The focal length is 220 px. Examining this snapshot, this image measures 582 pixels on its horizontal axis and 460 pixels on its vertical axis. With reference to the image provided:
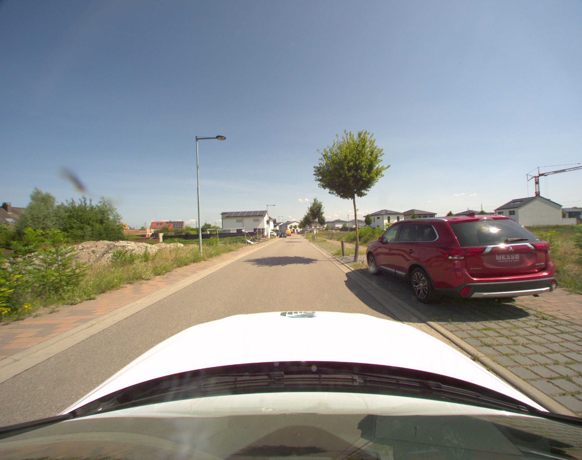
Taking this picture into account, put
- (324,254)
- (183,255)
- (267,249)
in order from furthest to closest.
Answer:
(267,249) → (324,254) → (183,255)

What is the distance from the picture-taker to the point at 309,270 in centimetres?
809

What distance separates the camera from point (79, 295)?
482 cm

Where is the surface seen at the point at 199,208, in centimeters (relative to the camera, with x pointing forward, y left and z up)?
(1151, 504, 108)

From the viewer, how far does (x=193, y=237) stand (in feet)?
181

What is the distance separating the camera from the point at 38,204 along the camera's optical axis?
29.7 metres

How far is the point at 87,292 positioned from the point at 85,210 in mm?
43170

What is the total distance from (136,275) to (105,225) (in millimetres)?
43705

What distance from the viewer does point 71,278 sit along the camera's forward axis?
198 inches

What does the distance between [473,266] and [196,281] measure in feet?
22.2

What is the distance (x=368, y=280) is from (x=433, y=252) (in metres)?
2.66

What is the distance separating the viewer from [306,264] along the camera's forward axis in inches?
381

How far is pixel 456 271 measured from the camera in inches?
138

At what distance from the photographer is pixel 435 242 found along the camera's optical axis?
3.91 meters

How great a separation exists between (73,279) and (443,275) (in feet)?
25.9

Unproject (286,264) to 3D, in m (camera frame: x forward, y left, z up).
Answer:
(9.48, 0.38, -1.54)

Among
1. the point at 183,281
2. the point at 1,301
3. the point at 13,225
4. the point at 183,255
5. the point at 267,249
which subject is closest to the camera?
the point at 1,301

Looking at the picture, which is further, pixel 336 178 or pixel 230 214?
pixel 230 214

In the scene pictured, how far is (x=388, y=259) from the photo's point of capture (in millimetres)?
5738

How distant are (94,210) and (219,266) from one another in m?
48.4

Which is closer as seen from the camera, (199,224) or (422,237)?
(422,237)

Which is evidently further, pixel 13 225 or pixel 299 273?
pixel 13 225

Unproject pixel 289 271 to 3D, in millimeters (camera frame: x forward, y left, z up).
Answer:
(7877, 201, -1544)
